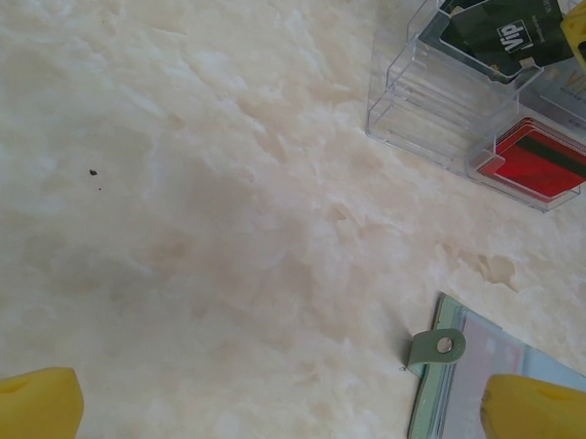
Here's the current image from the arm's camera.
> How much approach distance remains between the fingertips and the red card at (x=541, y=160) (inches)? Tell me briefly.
The approach-axis offset between the TCP and the red card at (x=541, y=160) is 9.9 inches.
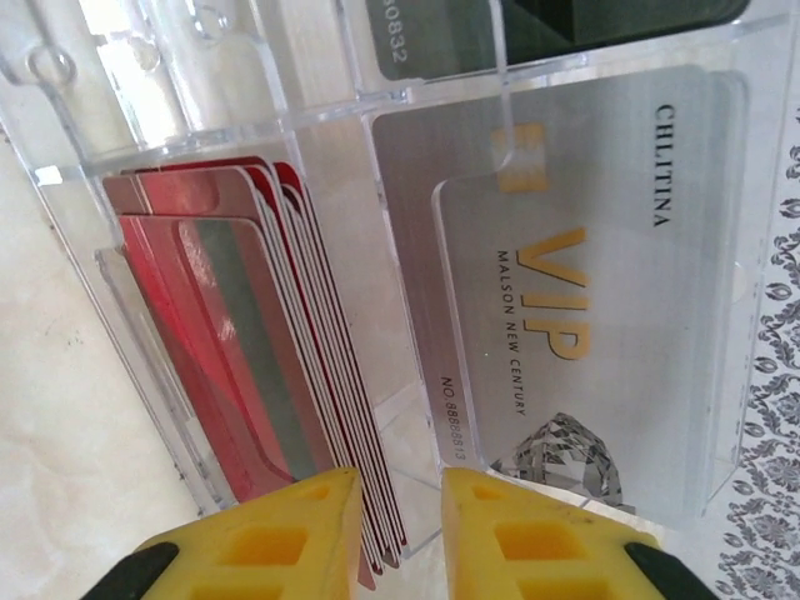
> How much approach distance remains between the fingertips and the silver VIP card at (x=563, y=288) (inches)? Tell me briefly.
The approach-axis offset between the TCP and the silver VIP card at (x=563, y=288) is 0.5 inches.
